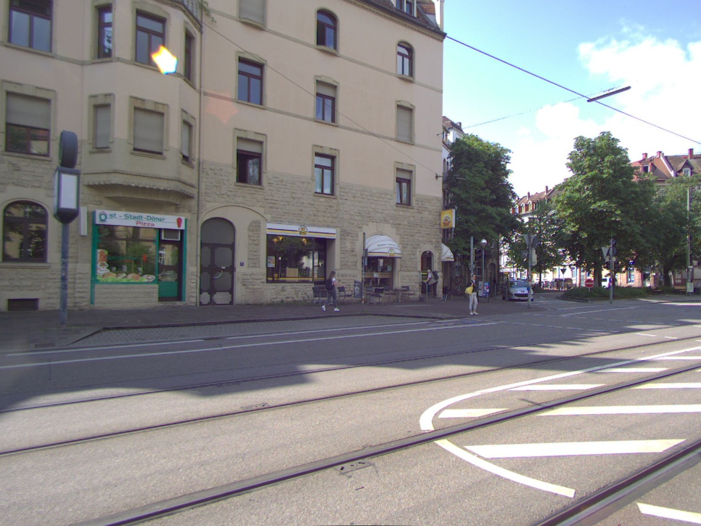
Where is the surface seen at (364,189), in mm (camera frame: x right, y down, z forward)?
(748, -3686, 22605)

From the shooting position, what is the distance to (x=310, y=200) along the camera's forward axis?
20812 millimetres

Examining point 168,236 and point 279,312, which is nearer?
point 279,312

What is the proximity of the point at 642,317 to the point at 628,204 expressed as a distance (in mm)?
27024

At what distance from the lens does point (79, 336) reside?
11.0m

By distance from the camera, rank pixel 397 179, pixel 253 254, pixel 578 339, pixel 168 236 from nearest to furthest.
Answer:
1. pixel 578 339
2. pixel 168 236
3. pixel 253 254
4. pixel 397 179

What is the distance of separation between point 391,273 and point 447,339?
13.6m

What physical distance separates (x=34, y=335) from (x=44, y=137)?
27.2 feet

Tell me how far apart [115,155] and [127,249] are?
567cm

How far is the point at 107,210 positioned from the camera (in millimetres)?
16112

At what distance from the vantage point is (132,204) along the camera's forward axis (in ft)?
54.5

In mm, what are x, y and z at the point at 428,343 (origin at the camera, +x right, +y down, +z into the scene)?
(1708, 1693, 9391)

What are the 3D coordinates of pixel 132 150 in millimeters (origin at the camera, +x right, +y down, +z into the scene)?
(-7731, -3842, 15744)

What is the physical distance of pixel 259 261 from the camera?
63.5 feet

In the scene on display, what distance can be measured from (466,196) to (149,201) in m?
23.4

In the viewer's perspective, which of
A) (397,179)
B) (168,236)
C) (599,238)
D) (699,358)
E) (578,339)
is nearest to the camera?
(699,358)

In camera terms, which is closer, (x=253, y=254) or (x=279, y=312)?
(x=279, y=312)

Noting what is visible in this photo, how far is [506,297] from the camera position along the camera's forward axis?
28.0 metres

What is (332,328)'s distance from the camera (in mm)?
12914

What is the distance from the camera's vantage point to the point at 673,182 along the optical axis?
152 ft

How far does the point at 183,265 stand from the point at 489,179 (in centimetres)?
3010

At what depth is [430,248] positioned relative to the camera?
2493 cm

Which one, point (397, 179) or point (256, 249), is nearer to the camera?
point (256, 249)
